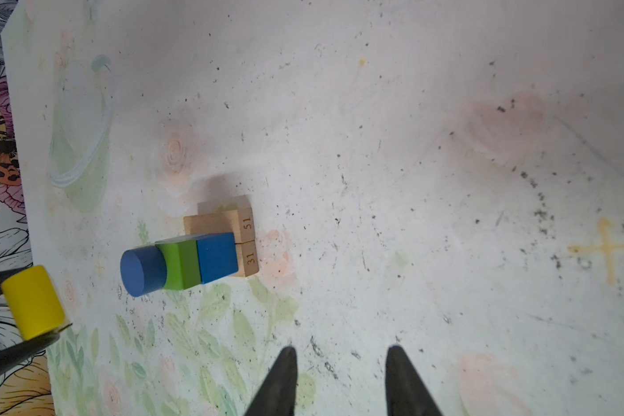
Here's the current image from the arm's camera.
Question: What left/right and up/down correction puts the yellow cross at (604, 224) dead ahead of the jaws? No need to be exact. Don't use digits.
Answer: Five inches to the right; one inch up.

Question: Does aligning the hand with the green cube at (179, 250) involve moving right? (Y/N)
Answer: N.

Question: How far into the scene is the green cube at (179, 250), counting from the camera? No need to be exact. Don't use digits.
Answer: Eight inches.

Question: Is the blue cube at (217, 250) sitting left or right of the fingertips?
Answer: Left.

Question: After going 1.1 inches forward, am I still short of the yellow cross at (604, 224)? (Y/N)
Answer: Y.

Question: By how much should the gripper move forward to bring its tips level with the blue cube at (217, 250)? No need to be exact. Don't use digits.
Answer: Five inches.

